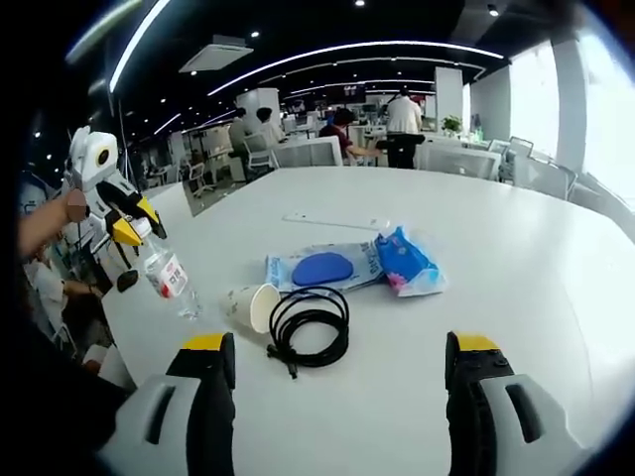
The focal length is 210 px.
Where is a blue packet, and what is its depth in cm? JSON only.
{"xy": [413, 273], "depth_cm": 31.1}
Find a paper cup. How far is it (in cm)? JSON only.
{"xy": [250, 304], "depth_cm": 27.6}
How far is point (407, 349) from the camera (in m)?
0.255
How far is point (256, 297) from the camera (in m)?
0.285
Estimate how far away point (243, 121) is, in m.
3.044
